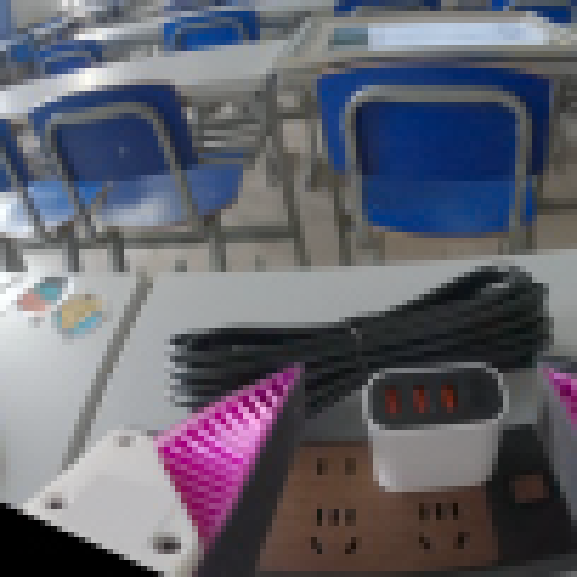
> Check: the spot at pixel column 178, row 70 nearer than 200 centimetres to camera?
Yes.
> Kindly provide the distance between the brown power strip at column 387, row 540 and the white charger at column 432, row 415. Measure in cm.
Approx. 5.9 centimetres.
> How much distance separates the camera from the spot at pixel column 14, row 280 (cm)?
Approx. 42.2 centimetres.
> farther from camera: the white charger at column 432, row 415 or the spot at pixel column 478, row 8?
The spot at pixel column 478, row 8.
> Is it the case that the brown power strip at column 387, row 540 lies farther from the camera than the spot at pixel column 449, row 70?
No.
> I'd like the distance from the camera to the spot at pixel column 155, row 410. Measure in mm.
Approx. 288 millimetres.
